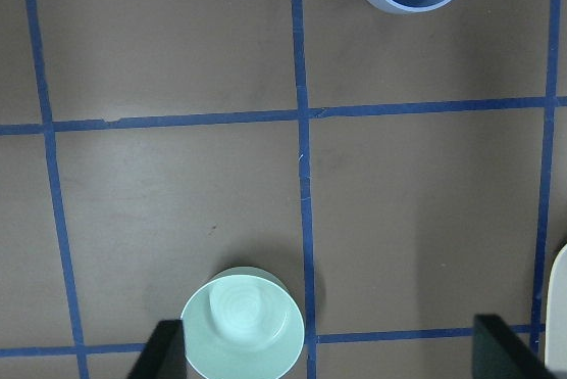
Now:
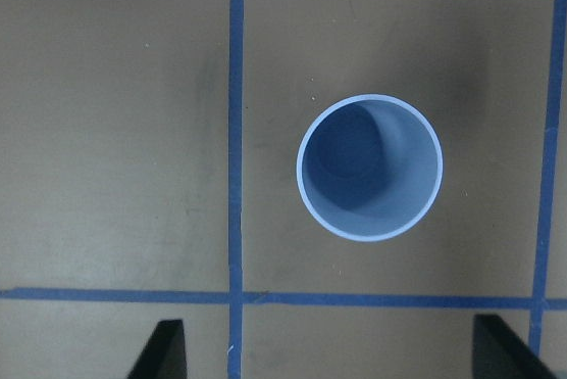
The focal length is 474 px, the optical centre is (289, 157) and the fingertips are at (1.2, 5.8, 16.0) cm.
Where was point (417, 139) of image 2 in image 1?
out of view
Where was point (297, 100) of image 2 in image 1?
out of view
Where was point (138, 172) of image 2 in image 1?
[217, 12]
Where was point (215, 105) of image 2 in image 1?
out of view
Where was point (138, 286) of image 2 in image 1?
[222, 109]
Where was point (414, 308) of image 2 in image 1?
[449, 111]
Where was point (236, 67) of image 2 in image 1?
out of view
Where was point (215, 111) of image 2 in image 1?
out of view
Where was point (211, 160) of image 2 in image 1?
out of view
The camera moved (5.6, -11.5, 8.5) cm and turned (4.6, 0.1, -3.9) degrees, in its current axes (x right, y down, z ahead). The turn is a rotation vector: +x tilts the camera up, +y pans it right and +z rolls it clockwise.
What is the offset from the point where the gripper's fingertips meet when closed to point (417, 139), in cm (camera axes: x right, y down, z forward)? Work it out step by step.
Same point in image 1: out of view, so can't triangulate
Estimated depth ≈ 28.2 cm
Right of the camera = (x - centre x) * depth / focal length = (417 - 289) * 28.2 / 474 = 7.6 cm
Down from the camera = (y - centre y) * depth / focal length = (139 - 157) * 28.2 / 474 = -1.1 cm
From the fingertips = (right, down, depth) - fingertips = (7.6, -1.1, 28.2) - (1.2, 5.8, 16.0) = (6.4, -6.9, 12.2) cm
Between the fingers? no
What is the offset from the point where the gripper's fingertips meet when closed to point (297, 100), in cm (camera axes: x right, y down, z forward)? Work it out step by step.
Same point in image 1: out of view, so can't triangulate
Estimated depth ≈ 35.3 cm
Right of the camera = (x - centre x) * depth / focal length = (297 - 289) * 35.3 / 474 = 0.6 cm
Down from the camera = (y - centre y) * depth / focal length = (100 - 157) * 35.3 / 474 = -4.2 cm
From the fingertips = (right, down, depth) - fingertips = (0.6, -4.2, 35.3) - (1.2, 5.8, 16.0) = (-0.6, -10.0, 19.3) cm
Between the fingers? no
